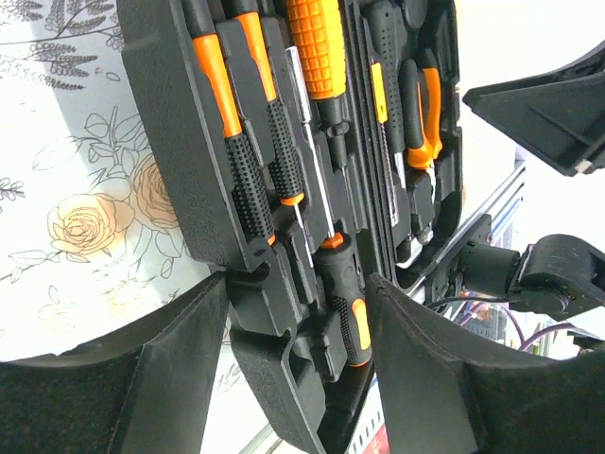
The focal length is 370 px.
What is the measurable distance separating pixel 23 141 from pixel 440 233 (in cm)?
35.3

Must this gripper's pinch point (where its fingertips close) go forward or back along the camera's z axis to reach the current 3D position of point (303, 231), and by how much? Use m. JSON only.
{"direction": "forward", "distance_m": 0.020}

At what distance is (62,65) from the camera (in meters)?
0.138

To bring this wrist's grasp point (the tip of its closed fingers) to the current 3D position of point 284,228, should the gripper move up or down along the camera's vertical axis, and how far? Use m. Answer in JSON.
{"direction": "up", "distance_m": 0.020}

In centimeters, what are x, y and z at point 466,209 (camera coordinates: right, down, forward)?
(21.6, -3.0, 48.9)

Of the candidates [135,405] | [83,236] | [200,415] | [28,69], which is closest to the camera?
[135,405]

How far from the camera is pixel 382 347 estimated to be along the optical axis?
11.6 centimetres

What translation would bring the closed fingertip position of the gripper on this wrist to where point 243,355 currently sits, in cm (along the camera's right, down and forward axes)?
(-2.4, 3.7, 1.6)

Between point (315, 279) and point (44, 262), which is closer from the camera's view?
point (44, 262)

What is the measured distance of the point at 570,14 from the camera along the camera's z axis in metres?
0.527

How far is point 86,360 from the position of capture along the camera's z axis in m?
0.060

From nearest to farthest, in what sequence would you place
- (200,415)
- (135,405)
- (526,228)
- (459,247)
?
1. (135,405)
2. (200,415)
3. (459,247)
4. (526,228)

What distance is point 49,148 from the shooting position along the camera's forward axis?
0.458 feet

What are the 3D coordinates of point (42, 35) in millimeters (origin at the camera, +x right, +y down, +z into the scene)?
(-96, -72, 132)

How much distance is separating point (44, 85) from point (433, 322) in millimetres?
157

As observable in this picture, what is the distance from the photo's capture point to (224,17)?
0.419 feet

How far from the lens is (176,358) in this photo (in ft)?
0.285

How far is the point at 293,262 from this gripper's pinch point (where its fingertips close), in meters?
0.016

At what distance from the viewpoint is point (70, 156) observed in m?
0.145

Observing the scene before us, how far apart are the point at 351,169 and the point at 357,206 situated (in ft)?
0.075

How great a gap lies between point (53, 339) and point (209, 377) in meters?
0.081

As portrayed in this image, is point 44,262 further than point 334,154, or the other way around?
point 334,154

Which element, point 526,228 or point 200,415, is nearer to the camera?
point 200,415

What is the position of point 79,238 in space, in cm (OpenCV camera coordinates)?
(-9.4, 0.3, 15.3)

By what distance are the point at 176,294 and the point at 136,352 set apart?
126 mm

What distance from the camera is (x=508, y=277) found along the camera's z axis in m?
0.428

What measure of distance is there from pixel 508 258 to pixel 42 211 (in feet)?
1.491
